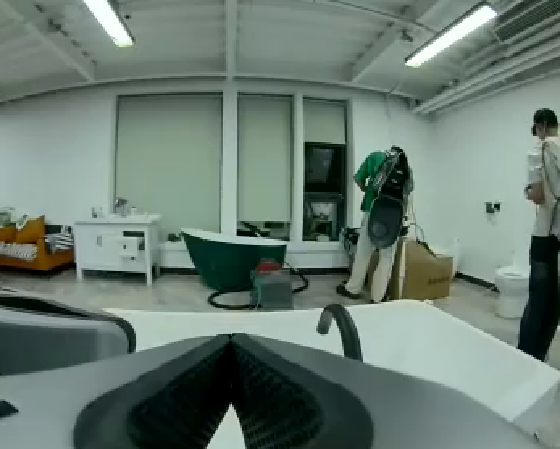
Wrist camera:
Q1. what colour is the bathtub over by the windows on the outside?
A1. It's dark green on the outside.

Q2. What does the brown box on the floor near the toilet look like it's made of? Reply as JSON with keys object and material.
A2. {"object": "brown box", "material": "cardboard"}

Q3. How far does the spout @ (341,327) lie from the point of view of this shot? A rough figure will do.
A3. Estimated at 0.3 metres.

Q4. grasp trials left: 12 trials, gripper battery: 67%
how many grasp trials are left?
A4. 12 trials

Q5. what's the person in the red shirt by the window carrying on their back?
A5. The shirt is green, not red, and they have a dark backpack-like rig on their back.

